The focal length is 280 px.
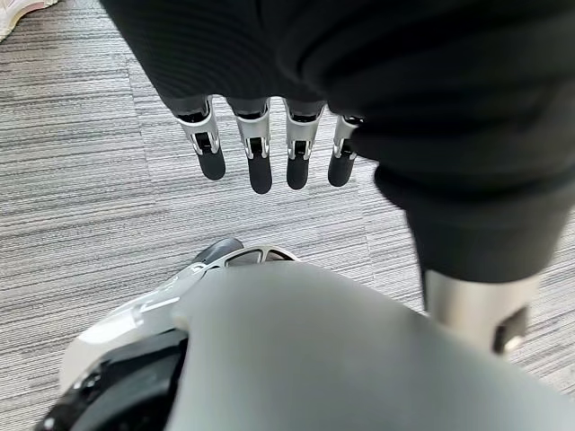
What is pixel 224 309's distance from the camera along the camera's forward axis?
0.098 m

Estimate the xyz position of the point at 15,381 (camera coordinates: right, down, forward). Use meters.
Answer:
(-0.525, 0.285, 0.532)

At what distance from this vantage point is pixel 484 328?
80 mm

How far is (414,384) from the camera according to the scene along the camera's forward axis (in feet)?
0.222

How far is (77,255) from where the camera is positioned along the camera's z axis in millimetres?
554

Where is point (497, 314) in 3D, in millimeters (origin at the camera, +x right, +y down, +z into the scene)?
(56, 23, 77)

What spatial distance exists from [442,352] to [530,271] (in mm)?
30

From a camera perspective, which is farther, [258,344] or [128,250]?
[128,250]

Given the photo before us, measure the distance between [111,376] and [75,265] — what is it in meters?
0.597

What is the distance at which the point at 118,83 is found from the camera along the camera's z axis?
1.888ft

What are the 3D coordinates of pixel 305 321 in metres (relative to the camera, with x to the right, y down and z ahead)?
(0.004, 0.028, 0.087)

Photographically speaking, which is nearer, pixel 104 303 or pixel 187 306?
pixel 187 306

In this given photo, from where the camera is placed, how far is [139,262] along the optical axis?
0.578m

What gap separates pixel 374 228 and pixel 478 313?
2.164ft

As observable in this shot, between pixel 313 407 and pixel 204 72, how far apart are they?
0.093 metres

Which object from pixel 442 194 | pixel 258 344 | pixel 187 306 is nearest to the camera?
pixel 442 194

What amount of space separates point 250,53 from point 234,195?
56.6cm

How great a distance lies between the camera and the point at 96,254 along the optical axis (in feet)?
1.839

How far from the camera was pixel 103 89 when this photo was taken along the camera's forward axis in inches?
22.40

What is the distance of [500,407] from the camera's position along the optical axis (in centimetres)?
6.2

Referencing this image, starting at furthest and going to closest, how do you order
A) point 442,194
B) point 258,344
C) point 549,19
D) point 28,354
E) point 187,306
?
point 28,354 → point 187,306 → point 258,344 → point 442,194 → point 549,19

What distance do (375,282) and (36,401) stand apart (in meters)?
0.754

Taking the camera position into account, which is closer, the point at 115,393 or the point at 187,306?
the point at 115,393
